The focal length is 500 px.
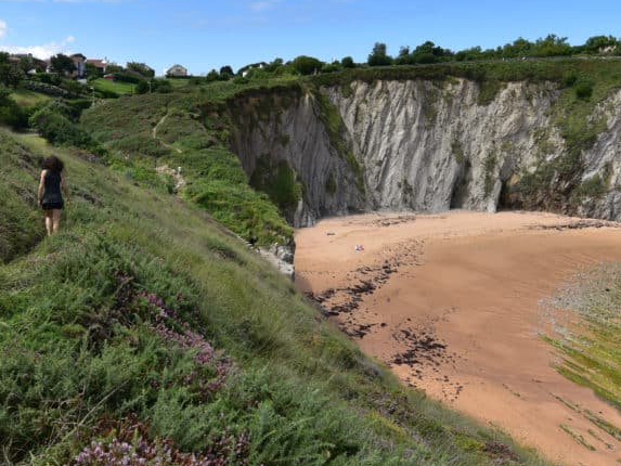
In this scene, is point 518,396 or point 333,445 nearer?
point 333,445

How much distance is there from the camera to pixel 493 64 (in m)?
60.3

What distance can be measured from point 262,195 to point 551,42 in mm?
64767

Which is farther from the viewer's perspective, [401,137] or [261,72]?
[261,72]

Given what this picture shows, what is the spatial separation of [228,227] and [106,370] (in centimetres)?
2094

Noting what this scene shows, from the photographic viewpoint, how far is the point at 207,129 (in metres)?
37.0

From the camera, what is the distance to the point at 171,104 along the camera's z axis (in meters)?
41.2

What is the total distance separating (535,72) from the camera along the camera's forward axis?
58.1 metres

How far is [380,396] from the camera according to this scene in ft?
31.9

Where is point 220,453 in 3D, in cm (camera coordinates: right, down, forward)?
(-73, 174, 404)

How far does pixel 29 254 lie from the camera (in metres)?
7.22

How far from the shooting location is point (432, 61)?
224ft

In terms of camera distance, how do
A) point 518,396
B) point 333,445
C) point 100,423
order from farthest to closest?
point 518,396, point 333,445, point 100,423

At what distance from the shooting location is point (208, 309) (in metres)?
7.70

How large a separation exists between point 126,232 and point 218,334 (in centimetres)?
359

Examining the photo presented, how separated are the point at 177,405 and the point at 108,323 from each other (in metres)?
1.58

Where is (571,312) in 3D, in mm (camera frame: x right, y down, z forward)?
(13610, 4100, 28448)

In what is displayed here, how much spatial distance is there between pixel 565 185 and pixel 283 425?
58.7m

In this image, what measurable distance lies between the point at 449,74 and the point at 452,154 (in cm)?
960

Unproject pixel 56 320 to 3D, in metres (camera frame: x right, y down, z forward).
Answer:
(-2.63, 0.90, 5.01)

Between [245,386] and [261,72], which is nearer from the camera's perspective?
[245,386]

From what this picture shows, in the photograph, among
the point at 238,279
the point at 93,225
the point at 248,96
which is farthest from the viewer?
the point at 248,96

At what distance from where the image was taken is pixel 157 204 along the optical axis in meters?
20.1
